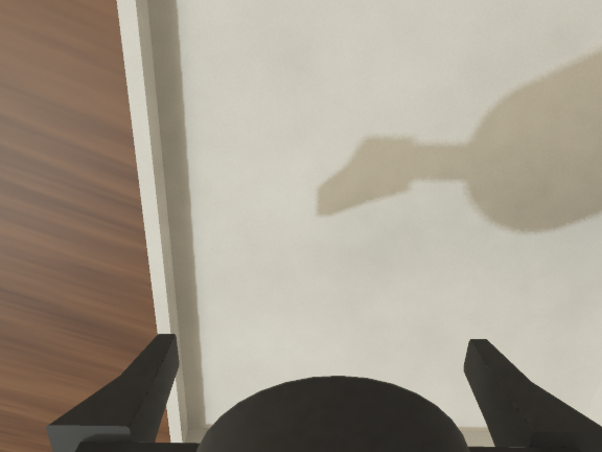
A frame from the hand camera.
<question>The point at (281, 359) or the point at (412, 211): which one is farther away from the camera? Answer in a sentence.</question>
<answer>Comparing the point at (412, 211) and the point at (281, 359), the more distant object is the point at (281, 359).</answer>
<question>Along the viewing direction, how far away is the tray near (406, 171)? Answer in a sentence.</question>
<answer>Relative to the camera, the tray near (406, 171) sits at a depth of 207 millimeters.</answer>
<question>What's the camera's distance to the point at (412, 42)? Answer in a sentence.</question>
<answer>The point at (412, 42) has a depth from the camera of 184 millimeters.</answer>
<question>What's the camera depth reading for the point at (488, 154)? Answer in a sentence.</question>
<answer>The point at (488, 154) is at a depth of 205 millimeters.</answer>
